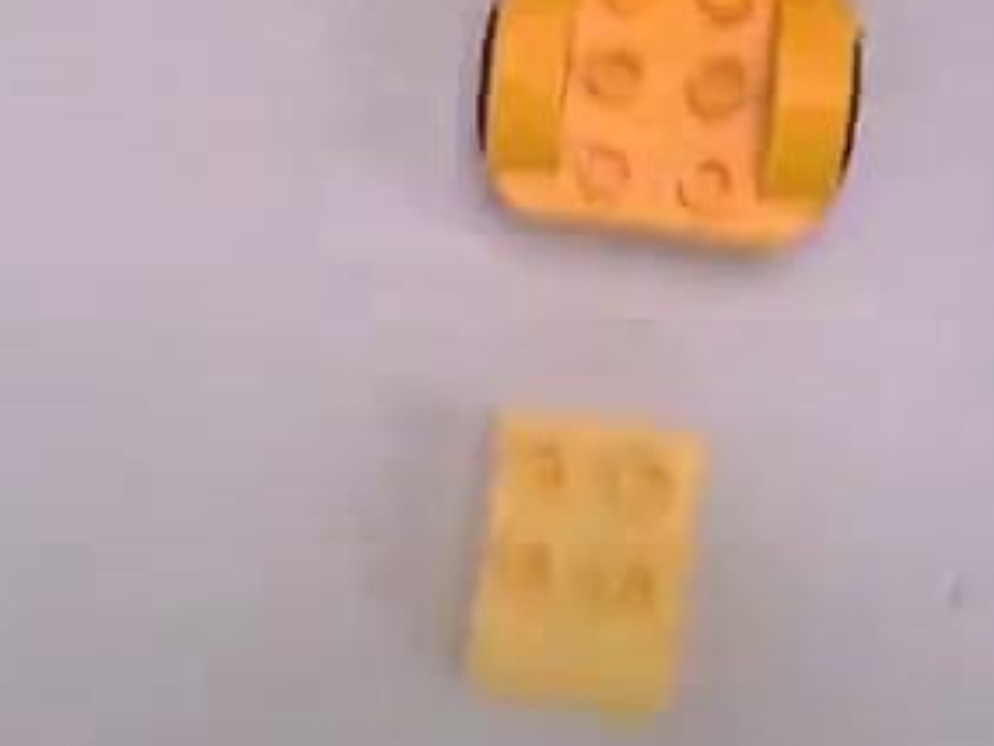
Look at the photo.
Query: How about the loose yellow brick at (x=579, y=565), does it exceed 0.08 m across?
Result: no
